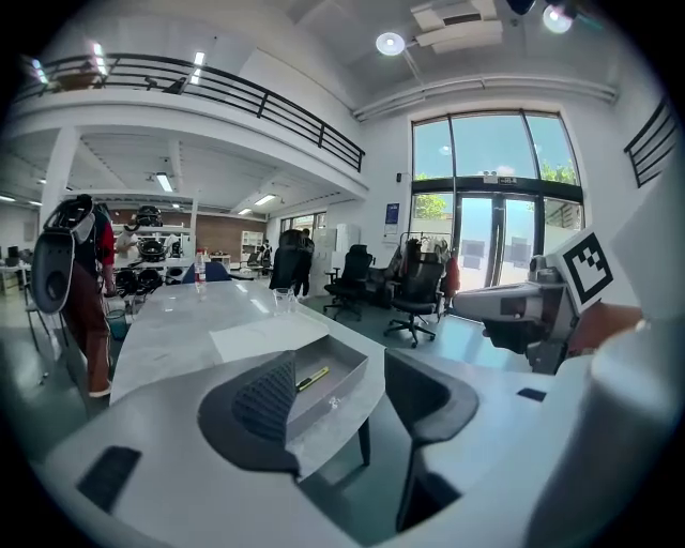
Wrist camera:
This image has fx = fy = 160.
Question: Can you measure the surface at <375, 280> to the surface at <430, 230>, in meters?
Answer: ~1.573 meters

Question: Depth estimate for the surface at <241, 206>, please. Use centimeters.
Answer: ~422.5 centimeters

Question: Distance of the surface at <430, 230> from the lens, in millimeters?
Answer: ~3045 millimeters

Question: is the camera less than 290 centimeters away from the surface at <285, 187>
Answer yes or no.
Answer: no

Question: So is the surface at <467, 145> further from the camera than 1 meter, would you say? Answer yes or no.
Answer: yes

